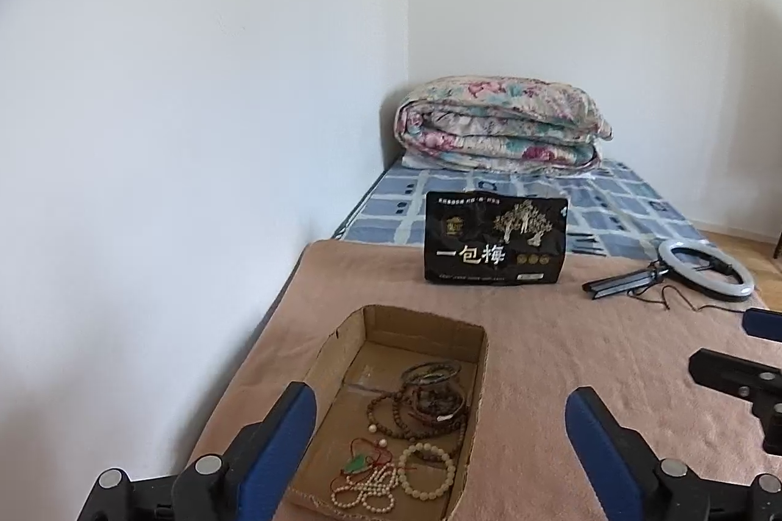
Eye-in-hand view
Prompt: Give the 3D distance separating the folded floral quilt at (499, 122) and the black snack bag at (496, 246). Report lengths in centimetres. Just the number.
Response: 72.4

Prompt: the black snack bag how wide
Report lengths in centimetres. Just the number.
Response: 14.8

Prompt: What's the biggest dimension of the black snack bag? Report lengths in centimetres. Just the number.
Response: 23.4

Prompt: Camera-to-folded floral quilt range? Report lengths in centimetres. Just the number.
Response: 113.2

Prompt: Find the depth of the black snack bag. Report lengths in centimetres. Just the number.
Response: 59.5

